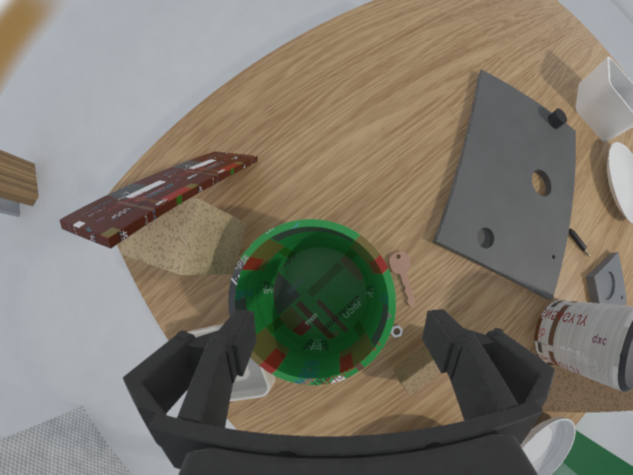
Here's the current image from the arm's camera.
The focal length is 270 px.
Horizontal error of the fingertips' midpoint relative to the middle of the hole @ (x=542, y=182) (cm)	24.0
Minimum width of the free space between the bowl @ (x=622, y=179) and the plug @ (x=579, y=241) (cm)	8.6
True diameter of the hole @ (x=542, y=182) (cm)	3.0
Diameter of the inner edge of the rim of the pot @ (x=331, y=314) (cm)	9.3
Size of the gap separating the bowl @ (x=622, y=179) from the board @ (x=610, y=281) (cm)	4.8
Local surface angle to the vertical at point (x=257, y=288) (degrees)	6
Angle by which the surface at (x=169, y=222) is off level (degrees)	0
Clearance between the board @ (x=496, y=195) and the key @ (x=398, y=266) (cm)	2.6
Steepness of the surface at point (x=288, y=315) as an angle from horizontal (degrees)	0
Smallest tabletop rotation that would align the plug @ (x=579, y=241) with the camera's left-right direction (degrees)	39
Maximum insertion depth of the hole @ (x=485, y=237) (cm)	0.7
